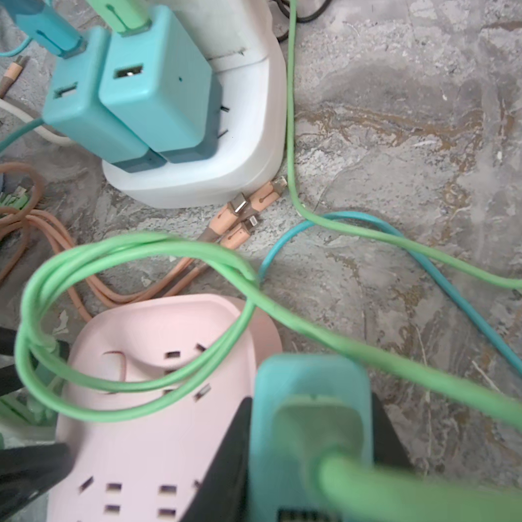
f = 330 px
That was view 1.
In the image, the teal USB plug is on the left.
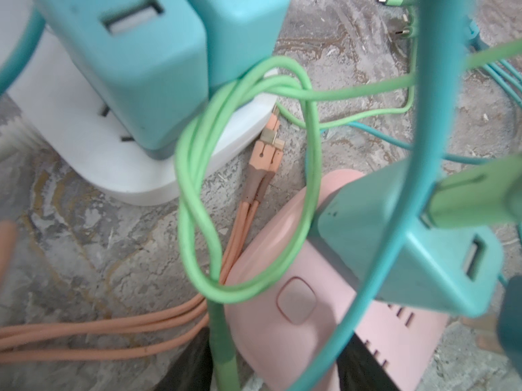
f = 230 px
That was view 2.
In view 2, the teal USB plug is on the right.
